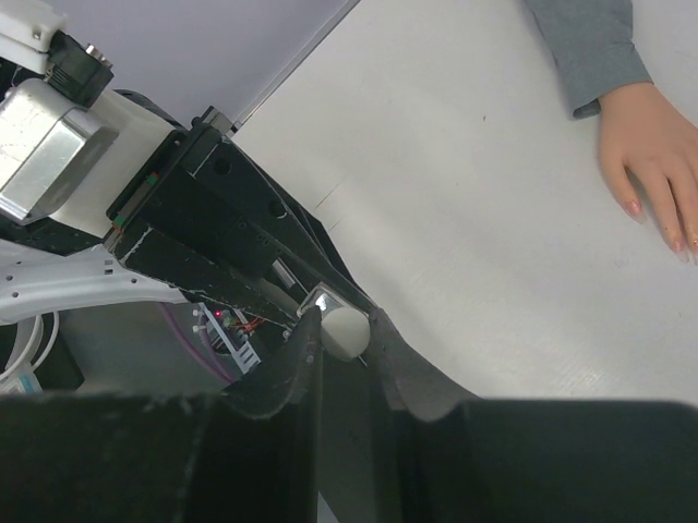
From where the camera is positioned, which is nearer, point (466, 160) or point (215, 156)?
point (215, 156)

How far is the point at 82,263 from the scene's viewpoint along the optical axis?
16.15 inches

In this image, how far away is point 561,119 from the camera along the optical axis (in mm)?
479

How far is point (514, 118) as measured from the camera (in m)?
0.501

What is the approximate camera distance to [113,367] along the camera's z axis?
623mm

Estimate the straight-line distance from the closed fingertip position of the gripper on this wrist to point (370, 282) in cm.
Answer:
36.7

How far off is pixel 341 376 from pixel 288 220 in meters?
0.330

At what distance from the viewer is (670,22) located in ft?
1.525

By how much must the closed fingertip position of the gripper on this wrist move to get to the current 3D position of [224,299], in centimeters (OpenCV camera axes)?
(-5.9, -0.2, 5.4)

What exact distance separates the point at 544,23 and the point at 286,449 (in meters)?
0.564

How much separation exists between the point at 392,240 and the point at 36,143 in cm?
41.5

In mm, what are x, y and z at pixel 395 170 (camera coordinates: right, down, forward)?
(57, -123, 543)

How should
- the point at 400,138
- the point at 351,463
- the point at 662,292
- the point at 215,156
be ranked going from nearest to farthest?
the point at 215,156 < the point at 662,292 < the point at 351,463 < the point at 400,138

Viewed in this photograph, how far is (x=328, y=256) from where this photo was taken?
0.221 m

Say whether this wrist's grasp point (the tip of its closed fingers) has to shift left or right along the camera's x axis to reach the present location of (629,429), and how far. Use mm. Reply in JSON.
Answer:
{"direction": "right", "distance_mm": 23}

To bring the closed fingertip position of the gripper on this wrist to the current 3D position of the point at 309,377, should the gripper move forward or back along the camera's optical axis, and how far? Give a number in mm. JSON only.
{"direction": "back", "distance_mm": 62}

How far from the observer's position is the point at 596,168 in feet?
1.482

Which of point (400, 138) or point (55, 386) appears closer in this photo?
point (400, 138)

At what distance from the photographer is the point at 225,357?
560 millimetres

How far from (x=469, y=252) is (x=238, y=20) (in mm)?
464

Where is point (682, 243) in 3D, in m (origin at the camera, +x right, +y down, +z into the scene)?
(0.315, -0.022, 0.400)

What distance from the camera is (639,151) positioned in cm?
40.9

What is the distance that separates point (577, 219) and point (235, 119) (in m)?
0.541

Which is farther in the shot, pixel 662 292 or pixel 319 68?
pixel 319 68

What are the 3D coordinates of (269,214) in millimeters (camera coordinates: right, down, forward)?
(-37, -25, 198)

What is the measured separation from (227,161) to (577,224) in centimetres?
39.3

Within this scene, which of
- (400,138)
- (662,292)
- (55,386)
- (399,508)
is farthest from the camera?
(55,386)
